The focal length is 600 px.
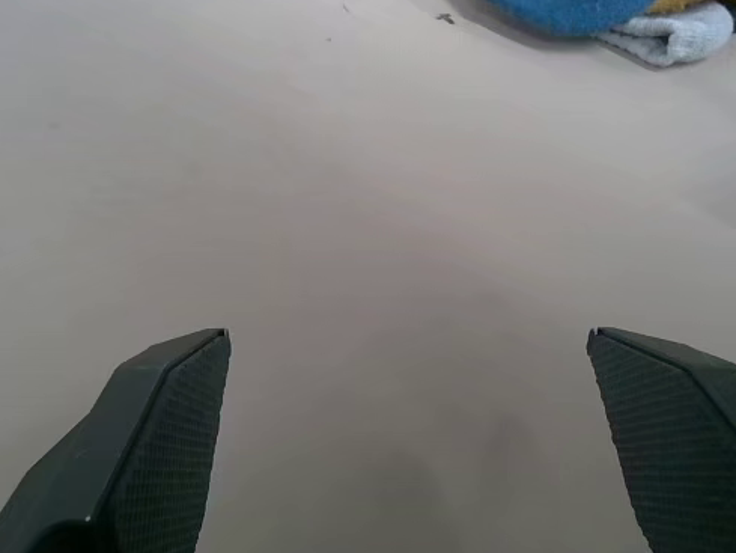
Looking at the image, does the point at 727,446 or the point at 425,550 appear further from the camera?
the point at 425,550

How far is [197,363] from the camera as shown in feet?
0.28

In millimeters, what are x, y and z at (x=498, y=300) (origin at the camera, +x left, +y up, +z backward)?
(-29, -5, -132)

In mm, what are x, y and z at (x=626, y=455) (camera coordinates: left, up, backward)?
(-39, -27, -88)

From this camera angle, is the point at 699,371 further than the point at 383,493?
No

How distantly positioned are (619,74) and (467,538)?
184mm

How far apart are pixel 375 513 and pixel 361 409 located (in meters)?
0.02

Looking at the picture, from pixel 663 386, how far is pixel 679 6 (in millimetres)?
209

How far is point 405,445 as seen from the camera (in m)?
0.11

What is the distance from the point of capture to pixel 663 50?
0.734 feet

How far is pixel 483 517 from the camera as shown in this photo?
9.8 cm

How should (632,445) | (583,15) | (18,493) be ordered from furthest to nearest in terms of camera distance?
(583,15)
(632,445)
(18,493)

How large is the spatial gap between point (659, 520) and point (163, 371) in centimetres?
6.9

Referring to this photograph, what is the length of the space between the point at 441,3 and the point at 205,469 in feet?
0.69

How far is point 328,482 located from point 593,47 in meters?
0.20

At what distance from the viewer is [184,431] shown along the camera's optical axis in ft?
0.25

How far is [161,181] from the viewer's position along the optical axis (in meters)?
0.15

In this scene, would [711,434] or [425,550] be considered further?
[425,550]

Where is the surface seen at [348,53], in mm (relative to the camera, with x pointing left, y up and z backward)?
(7, 75, -202)

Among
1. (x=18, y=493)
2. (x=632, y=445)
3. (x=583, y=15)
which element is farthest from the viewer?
(x=583, y=15)

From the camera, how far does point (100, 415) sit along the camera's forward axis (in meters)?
0.07

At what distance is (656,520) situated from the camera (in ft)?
0.26

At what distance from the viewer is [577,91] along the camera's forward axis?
20.6 centimetres
